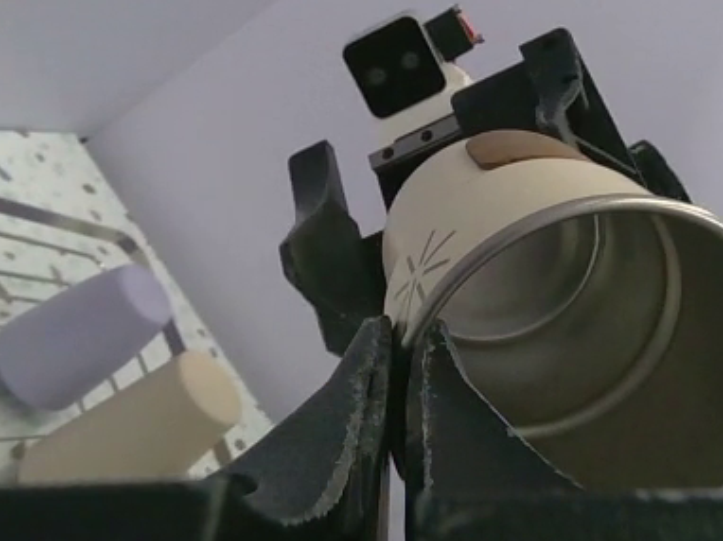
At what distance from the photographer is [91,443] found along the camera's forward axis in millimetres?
519

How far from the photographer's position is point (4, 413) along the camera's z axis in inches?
22.88

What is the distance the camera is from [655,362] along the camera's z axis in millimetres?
167

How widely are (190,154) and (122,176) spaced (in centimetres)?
9.4

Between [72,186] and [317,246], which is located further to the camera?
[72,186]

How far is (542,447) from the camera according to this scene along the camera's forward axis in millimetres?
171

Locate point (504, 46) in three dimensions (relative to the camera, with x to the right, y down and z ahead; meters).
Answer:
(0.163, -0.256, 0.813)

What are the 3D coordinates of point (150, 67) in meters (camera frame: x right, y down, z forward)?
(-0.238, -0.232, 0.854)

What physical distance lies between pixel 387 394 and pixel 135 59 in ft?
2.586

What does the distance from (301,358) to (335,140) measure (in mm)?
268

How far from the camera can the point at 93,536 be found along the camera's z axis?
34 mm

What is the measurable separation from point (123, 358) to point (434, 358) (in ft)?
1.598

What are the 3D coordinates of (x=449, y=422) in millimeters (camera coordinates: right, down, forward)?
(11, 19, 92)

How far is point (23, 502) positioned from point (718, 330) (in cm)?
14.8

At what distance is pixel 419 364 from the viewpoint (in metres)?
0.116

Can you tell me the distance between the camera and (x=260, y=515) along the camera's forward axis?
0.139 ft

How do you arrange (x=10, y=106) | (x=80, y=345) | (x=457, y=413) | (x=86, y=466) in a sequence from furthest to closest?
(x=10, y=106) > (x=80, y=345) > (x=86, y=466) > (x=457, y=413)

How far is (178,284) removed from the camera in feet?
3.124

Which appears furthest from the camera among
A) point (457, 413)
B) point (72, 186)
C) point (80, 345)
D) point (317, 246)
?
point (72, 186)

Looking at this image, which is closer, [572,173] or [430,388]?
[430,388]

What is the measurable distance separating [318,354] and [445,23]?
2.050ft

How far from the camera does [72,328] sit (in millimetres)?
554

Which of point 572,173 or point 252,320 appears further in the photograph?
point 252,320
